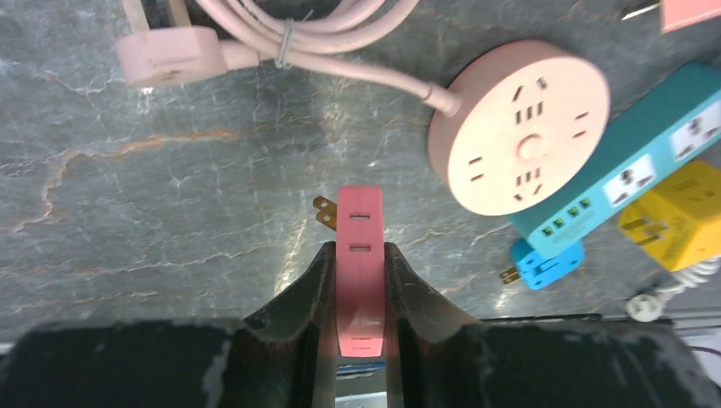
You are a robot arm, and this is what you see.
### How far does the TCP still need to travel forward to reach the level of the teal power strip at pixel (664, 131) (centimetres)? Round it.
10 cm

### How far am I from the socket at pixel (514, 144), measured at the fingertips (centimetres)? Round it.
11 cm

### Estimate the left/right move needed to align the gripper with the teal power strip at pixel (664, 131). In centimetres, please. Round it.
right: 19 cm

